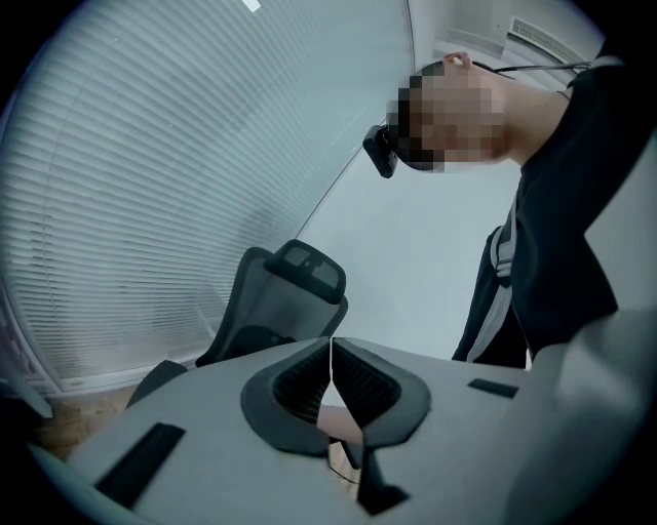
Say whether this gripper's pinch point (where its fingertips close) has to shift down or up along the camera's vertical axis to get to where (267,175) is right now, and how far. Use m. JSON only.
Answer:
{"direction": "up", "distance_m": 0.358}

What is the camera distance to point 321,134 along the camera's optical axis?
52.8 centimetres

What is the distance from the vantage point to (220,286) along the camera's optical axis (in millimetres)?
603

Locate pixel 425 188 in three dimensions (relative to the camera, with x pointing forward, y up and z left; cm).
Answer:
(76.5, 42.8, -55.6)

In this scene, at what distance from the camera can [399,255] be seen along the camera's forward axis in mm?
752

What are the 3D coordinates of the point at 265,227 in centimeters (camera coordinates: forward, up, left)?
(62.7, 14.9, 27.5)

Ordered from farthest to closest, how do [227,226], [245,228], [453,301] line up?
1. [453,301]
2. [245,228]
3. [227,226]

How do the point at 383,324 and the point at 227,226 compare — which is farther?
the point at 383,324

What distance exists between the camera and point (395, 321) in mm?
713

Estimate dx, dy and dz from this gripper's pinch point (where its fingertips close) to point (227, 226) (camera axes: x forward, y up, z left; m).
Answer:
(0.373, 0.180, 0.369)

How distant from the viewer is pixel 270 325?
57.3cm

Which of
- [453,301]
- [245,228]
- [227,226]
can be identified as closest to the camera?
[227,226]

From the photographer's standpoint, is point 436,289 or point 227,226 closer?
point 227,226

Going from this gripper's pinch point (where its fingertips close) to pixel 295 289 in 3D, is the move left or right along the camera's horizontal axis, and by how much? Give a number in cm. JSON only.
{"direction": "left", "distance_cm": 15.6}

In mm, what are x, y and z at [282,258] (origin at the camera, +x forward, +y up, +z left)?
(582, 11, 180)

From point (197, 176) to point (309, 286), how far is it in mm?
563

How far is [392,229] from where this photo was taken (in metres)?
0.769

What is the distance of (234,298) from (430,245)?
37.00 inches

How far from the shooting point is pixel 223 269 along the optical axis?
1.872ft

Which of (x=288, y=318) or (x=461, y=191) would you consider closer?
(x=288, y=318)

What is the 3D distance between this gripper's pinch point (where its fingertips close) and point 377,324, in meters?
0.708

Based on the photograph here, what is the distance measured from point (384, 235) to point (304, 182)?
0.471m

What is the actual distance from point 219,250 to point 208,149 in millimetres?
350

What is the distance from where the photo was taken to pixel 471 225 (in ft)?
2.269

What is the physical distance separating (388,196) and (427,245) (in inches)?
13.38

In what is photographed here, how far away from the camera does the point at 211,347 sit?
42.9 cm

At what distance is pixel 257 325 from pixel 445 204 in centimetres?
112.4
